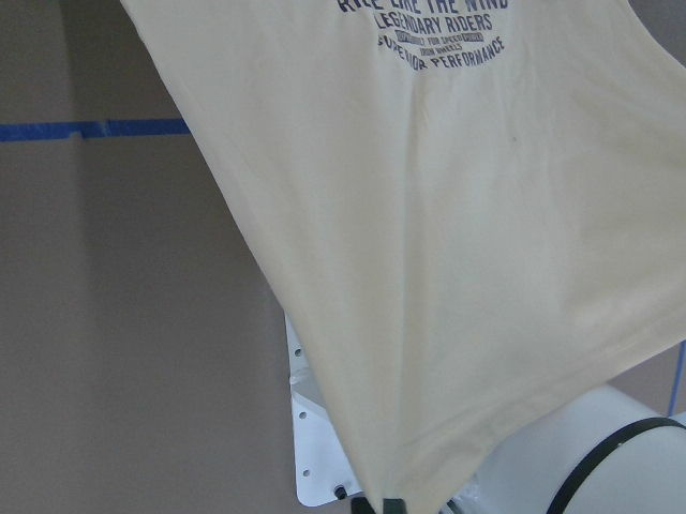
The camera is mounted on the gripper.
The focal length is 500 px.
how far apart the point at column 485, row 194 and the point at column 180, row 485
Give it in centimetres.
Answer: approx. 31.4 centimetres
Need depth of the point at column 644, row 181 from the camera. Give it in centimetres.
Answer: approx. 37.6 centimetres
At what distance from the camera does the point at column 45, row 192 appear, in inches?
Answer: approx. 12.2 inches
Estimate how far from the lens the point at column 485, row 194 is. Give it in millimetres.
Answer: approx. 325 millimetres
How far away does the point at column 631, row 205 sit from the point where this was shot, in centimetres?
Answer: approx. 37.1 centimetres
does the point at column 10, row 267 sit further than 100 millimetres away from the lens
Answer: yep
